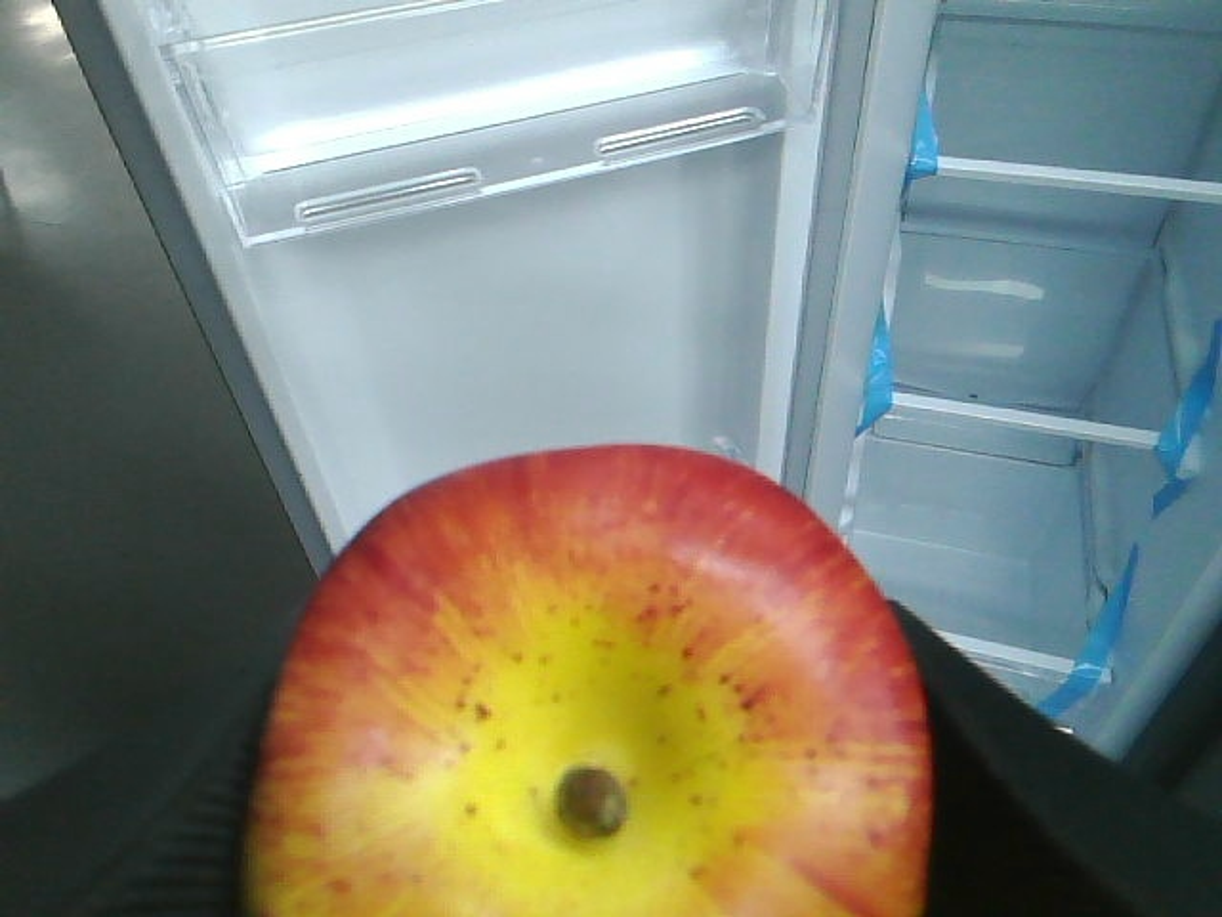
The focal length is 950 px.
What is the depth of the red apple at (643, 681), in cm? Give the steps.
Actual span ~ 6.0 cm
Edge pixels: (279, 681), (919, 681)
Apparent span = 919 - 279 = 640 px
Distance from the camera = focal length * actual span / apparent span = 950 * 6.0 / 640 = 8.9 cm
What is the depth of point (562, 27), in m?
0.437
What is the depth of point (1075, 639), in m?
1.029
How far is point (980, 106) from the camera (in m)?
0.979
